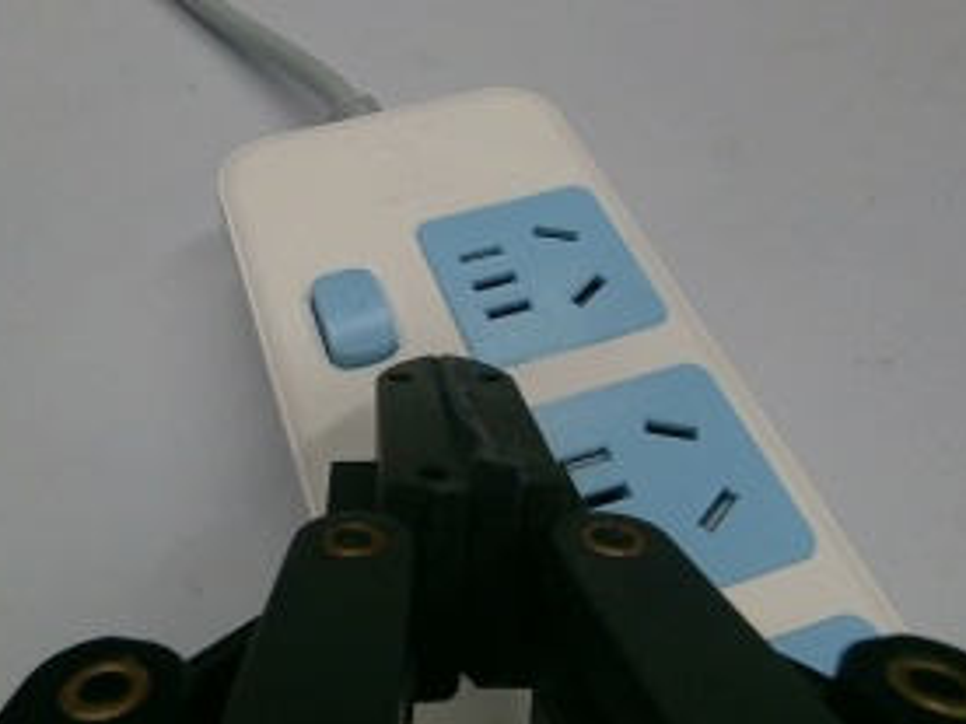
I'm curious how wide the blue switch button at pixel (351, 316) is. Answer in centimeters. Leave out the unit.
1.2
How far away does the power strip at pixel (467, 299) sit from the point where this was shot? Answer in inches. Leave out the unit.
5.0
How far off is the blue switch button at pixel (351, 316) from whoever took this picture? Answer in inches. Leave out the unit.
4.9
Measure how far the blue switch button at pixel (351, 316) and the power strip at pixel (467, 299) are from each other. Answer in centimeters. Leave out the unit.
2.0
